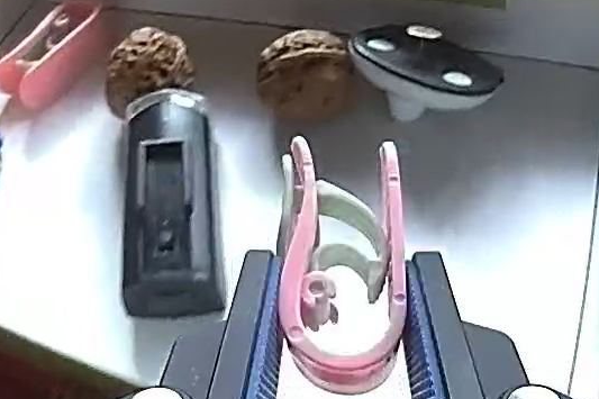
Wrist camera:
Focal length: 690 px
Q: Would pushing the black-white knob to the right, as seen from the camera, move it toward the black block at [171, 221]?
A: no
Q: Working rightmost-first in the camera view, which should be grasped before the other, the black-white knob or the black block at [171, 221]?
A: the black-white knob
